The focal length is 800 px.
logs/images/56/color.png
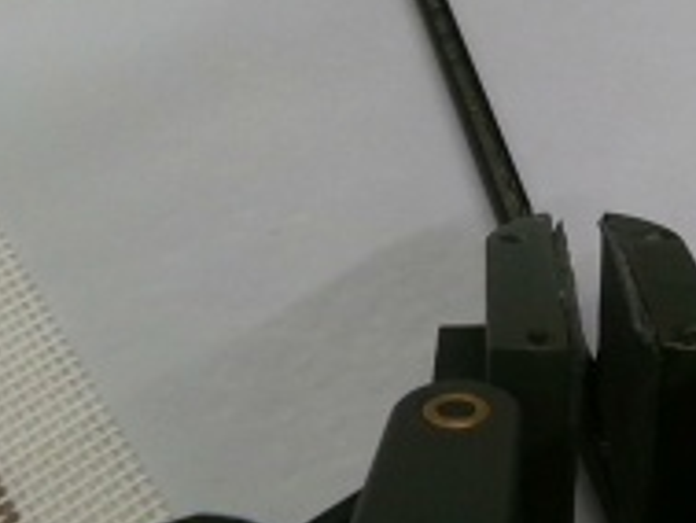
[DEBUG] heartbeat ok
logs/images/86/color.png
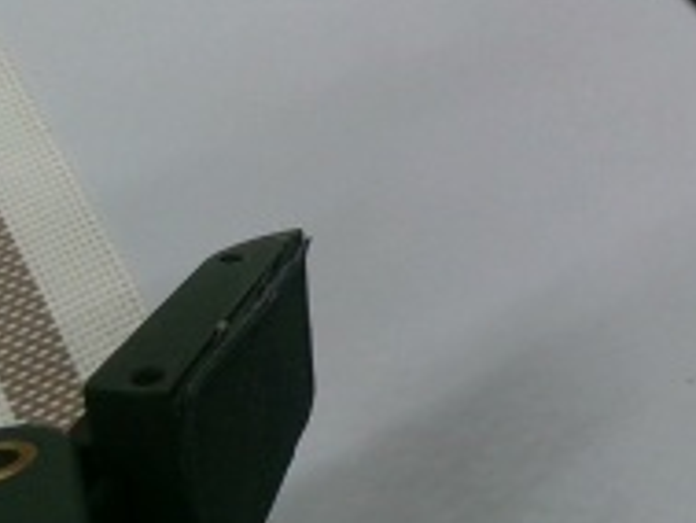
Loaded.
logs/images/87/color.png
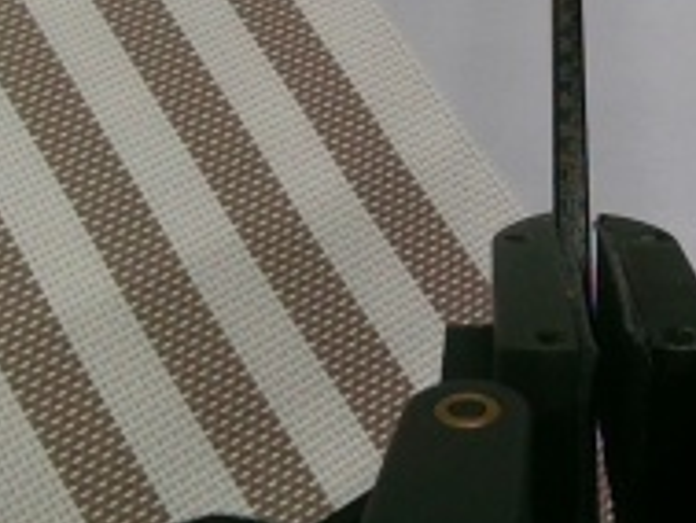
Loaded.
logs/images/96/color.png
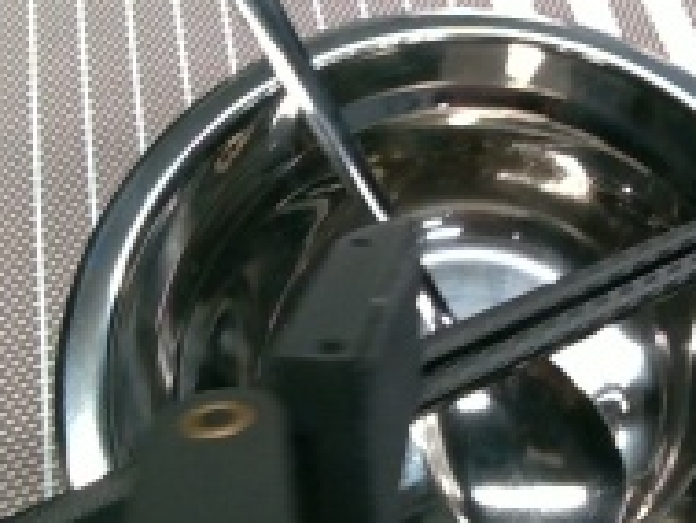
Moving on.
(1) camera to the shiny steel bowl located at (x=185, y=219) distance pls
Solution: about 154 mm
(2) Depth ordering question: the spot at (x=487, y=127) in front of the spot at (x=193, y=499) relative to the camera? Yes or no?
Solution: no
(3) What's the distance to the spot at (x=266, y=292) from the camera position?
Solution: about 174 mm
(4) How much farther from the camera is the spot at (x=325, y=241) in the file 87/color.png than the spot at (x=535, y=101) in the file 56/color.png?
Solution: 30 mm
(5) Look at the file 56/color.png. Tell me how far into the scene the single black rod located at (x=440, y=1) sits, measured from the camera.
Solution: about 133 mm
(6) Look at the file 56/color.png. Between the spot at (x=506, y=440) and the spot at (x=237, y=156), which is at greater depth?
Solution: the spot at (x=237, y=156)
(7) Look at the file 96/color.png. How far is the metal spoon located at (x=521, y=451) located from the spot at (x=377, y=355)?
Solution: about 88 mm
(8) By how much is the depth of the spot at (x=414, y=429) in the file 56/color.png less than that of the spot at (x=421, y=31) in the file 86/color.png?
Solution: 110 mm
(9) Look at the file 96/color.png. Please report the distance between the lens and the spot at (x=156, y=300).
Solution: about 150 mm
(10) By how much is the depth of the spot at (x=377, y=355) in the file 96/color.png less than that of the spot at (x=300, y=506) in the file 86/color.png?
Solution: 59 mm
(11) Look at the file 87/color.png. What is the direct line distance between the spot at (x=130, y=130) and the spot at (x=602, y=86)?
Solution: about 95 mm
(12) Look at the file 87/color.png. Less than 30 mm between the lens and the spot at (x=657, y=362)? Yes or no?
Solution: no
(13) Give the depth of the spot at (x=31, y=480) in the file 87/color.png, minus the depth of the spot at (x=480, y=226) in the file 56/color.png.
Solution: 26 mm
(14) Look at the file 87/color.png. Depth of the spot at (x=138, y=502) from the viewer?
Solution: about 143 mm
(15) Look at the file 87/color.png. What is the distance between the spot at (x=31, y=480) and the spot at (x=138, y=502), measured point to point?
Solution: about 18 mm
